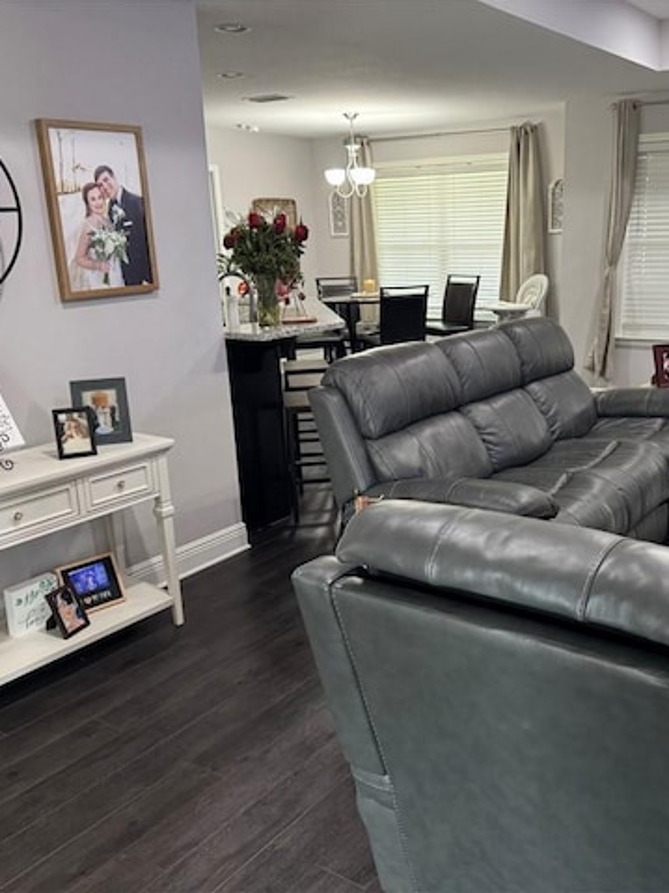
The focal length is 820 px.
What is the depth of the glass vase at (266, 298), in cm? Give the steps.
Endpoints: (265, 275), (271, 327)
Physical size ≈ 26.3 cm
Size in the image = √((271 - 265)² + (327 - 275)²) = 52 px
Distance = focal length · physical size / size in the image = 820 · 26.3 / 52 = 414.7 cm
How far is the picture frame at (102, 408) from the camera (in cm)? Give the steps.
Endpoints: (96, 379), (104, 445)
Physical size ≈ 24.3 cm
Size in the image = √((104 - 96)² + (445 - 379)²) = 66 px
Distance = focal length · physical size / size in the image = 820 · 24.3 / 66 = 301.9 cm
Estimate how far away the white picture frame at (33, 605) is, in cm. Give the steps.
Endpoints: (54, 574), (9, 636)
Physical size ≈ 26.7 cm
Size in the image = √((54 - 9)² + (636 - 574)²) = 77 px
Distance = focal length · physical size / size in the image = 820 · 26.7 / 77 = 284.3 cm
